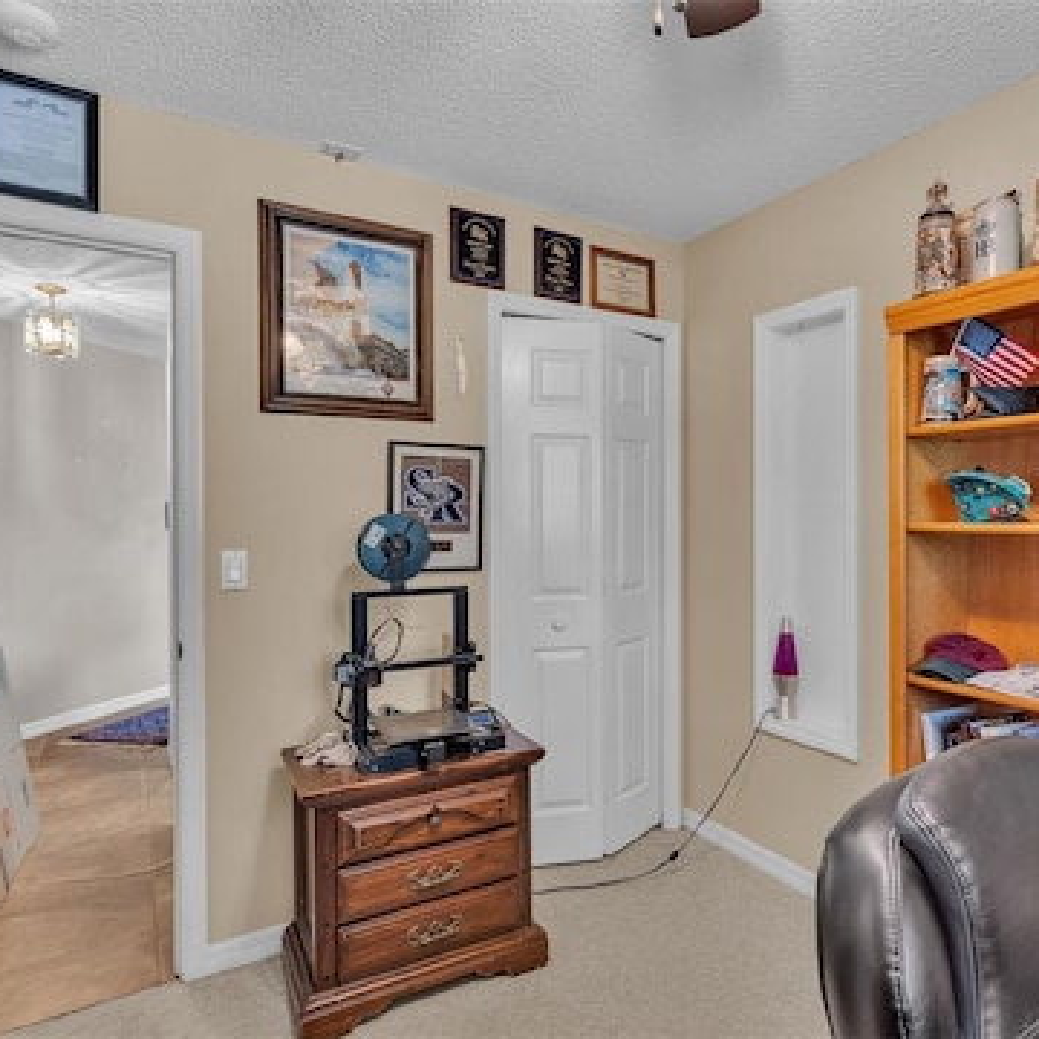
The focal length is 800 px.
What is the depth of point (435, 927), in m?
2.23
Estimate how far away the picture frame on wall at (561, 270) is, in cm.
303.9
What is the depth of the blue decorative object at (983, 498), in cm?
203.3
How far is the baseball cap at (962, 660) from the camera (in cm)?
211.7
